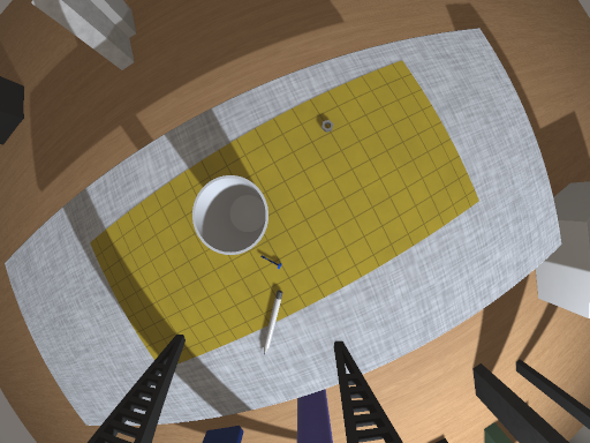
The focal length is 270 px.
Tell me how far it is between the cup at [231, 215] and the pen at [272, 321]. Use cm. No need to be exact.
18
Of pixel [210, 51] and the cup at [231, 215], which has the smaller depth?
cup at [231, 215]
What's the z-distance of the nut at [327, 122] from the camera in cm? No need to be exact.
38
how far away is pixel [501, 154] from the camera in this shot
Use cm. No need to be exact.
38
Could you estimate how far the pen at [272, 321] is from the camera in cm? No need to be exact.
39
Can you tell me whether pixel [54, 318] or pixel [564, 254] is closer to the camera?
pixel [54, 318]
At what distance from the camera does pixel [59, 112] appear in cm? No need to be exact.
121
How much distance separates the camera from pixel [507, 150] in cm? No need to be exact.
38
